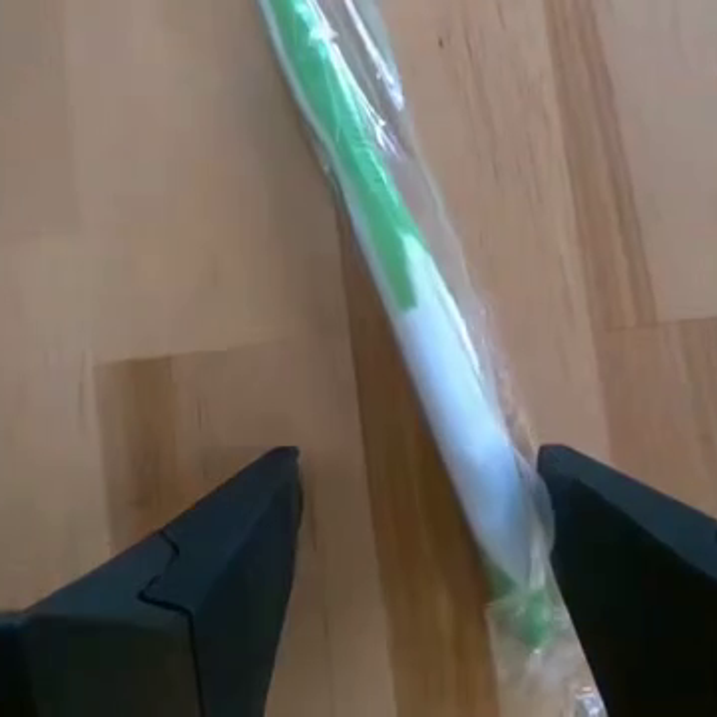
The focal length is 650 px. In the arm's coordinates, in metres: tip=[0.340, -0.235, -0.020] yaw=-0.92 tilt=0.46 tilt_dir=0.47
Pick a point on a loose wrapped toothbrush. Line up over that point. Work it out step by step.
Loose wrapped toothbrush: pixel (405, 317)
Spot straight below the gripper: (428, 467)
Offset right in the picture ≈ -0.007 m
Offset up in the picture ≈ 0.023 m
Picture right, in the arm's axes = (cos(yaw), sin(yaw)) = (cos(-0.92), sin(-0.92)) = (0.606, -0.796)
Picture up, in the arm's axes = (-sin(yaw), cos(yaw)) = (0.796, 0.606)
Move = offset right × picture right + offset up × picture up = -0.007 × (0.606, -0.796) + 0.023 × (0.796, 0.606) = (0.014, 0.020) m
Target = tip + move = (0.340, -0.235) + (0.014, 0.020) = (0.354, -0.215) m
Distance to move = √(0.014² + 0.020²) = 0.024 m
Lined up before the move (within 0.02 m)? 0.024 ≥ 0.02, so no
